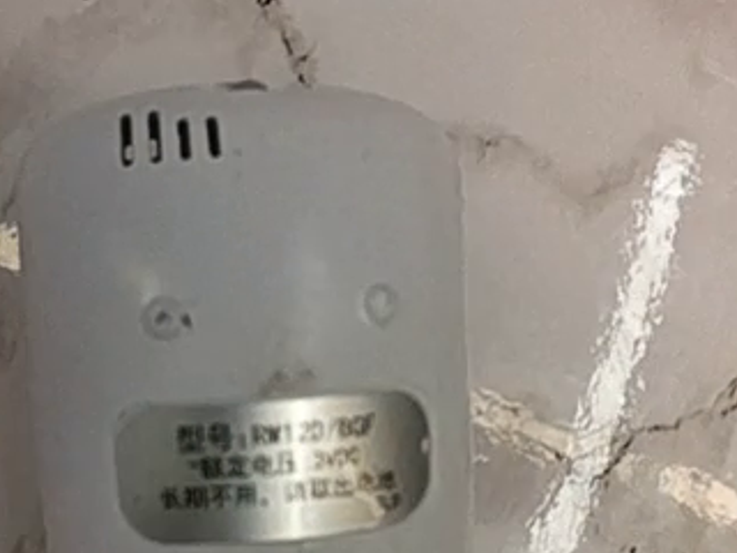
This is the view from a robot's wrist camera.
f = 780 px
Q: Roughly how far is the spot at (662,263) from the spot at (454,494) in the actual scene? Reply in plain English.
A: The estimated distance from the spot at (454,494) to the spot at (662,263) is 0.068 m.
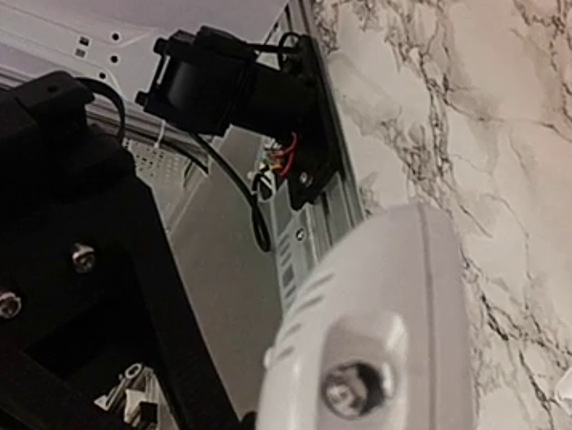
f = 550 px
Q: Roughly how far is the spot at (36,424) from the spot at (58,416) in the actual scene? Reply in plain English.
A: The estimated distance from the spot at (58,416) to the spot at (36,424) is 0.005 m.
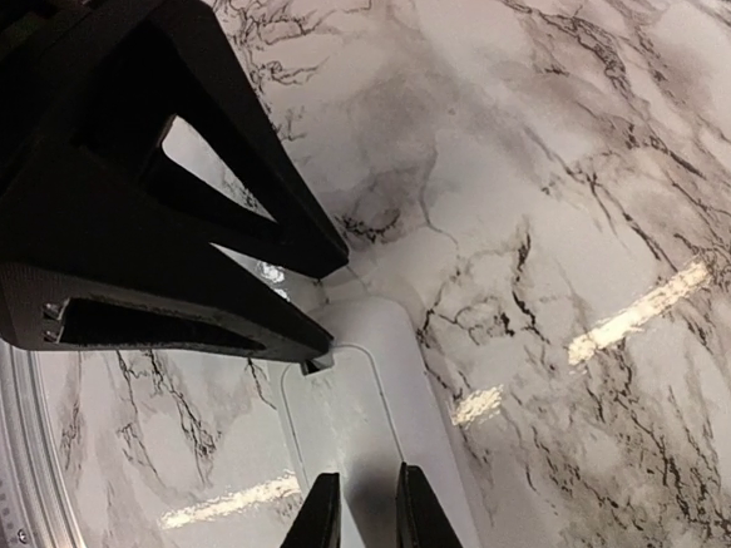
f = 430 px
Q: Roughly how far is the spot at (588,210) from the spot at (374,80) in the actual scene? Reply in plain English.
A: The estimated distance from the spot at (374,80) to the spot at (588,210) is 0.089 m.
